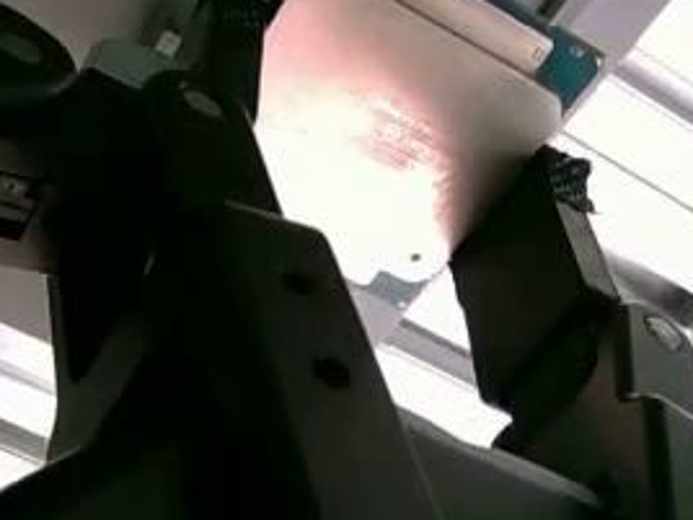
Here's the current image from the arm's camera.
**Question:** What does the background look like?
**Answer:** It is a pale background with bright white bands separated by grey strips.

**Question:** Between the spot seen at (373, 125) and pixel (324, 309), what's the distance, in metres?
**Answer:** 0.062 m

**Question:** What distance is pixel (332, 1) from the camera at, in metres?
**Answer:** 0.131 m

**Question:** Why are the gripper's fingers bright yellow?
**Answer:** They aren't yellow; they're black.

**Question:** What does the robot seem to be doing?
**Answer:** It seems to be gripping or reaching for a flat, shiny metallic part with a teal edge.

